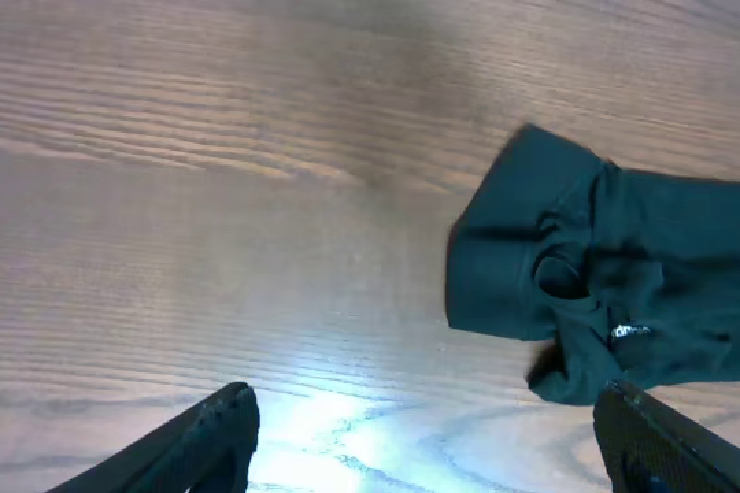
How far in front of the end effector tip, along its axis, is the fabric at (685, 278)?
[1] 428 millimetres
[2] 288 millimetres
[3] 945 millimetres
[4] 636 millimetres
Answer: 2
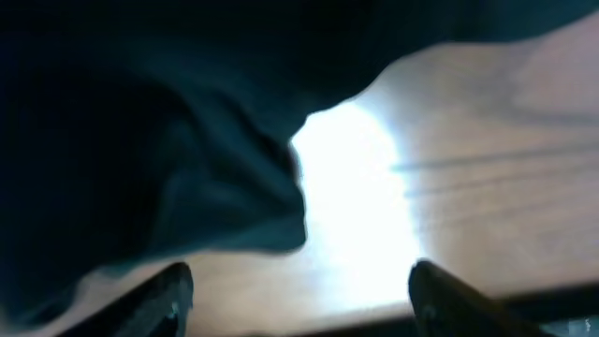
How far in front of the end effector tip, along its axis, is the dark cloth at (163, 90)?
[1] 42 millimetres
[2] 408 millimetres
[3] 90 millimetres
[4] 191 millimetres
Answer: 1
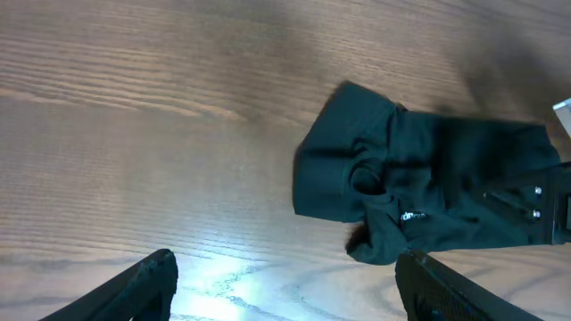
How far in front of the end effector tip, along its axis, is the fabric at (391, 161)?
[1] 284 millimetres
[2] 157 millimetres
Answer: 1
